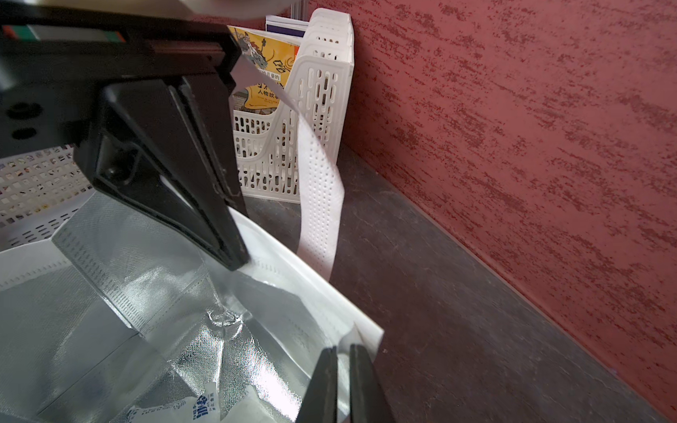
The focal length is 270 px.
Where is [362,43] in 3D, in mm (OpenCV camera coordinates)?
(56, -365, 621)

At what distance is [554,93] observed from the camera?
1.270 feet

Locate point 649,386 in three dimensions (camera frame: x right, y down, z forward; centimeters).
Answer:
(49.6, 26.1, 42.0)

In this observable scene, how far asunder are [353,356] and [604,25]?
0.482m

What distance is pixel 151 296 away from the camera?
24.3 centimetres

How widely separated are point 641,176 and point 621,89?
0.362 ft

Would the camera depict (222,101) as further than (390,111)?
No

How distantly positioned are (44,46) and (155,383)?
33.9 cm

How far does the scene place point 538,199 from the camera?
45.1cm

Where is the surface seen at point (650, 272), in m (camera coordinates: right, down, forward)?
(0.445, 0.082, 0.375)

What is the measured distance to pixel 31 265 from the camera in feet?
0.523

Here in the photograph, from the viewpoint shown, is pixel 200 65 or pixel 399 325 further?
pixel 399 325

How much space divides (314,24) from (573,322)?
719 mm

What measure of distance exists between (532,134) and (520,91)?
67mm

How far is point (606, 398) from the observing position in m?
0.398

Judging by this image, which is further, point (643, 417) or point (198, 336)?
point (643, 417)

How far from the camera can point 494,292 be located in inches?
19.52

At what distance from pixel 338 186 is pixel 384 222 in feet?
1.510

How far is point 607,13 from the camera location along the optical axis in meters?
0.322

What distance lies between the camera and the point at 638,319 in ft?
1.322

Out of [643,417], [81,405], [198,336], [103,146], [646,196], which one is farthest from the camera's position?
[643,417]

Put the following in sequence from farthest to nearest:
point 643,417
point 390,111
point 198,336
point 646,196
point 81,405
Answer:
point 390,111
point 643,417
point 646,196
point 198,336
point 81,405

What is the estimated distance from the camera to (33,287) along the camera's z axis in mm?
167
